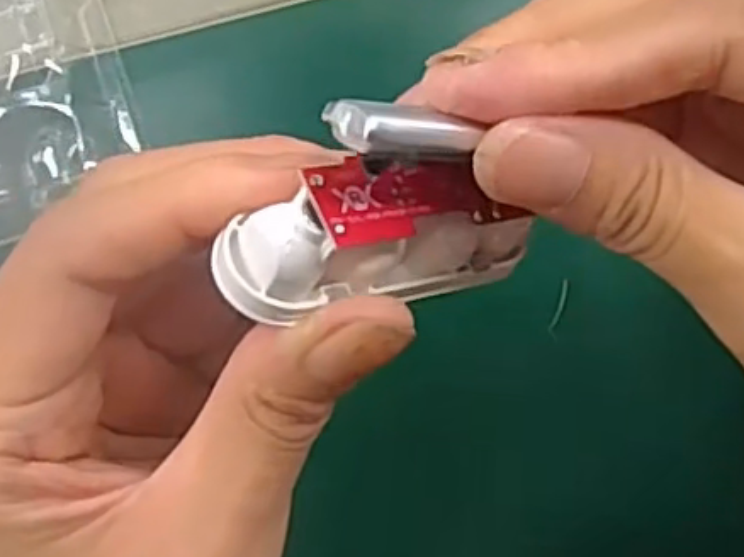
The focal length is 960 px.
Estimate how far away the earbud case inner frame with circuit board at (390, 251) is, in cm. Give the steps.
Edge pixels: (211, 277), (528, 217)
Physical span ≈ 5.5 cm
Apparent span = √((528 − 211)² + (277 − 217)²) = 323 px
Distance = focal length × physical span / apparent span = 960 × 5.5 / 323 = 16.3 cm
